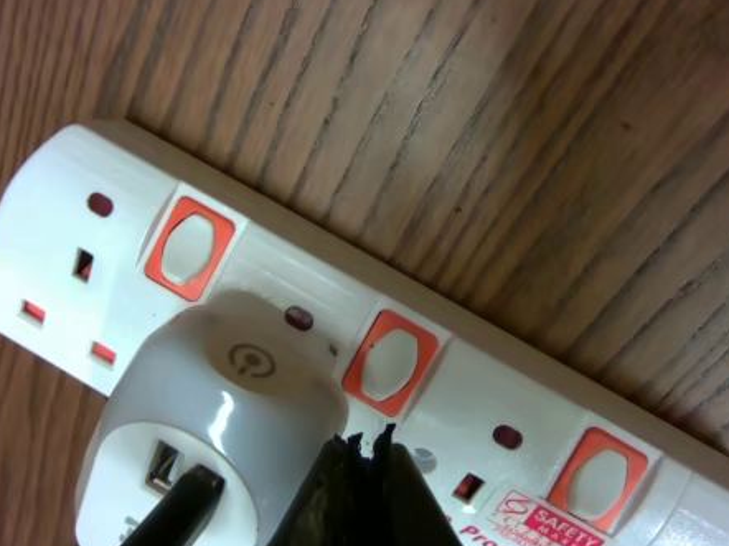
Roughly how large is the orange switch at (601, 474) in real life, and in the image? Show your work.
Real size: about 2.0 cm
Opposite edges: (577, 515), (621, 442)
Size in the image = sqrt((621 - 577)^2 + (515 - 442)^2) = 85 px
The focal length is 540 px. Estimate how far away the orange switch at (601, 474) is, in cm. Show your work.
Depth = focal length * real size / size in the image = 540 * 2.0 / 85 = 12.7 cm
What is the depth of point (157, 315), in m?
0.130
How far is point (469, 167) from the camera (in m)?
0.127
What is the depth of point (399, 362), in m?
0.123
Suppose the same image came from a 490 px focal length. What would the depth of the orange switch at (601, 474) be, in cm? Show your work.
Depth = focal length * real size / size in the image = 490 * 2.0 / 85 = 11.5 cm
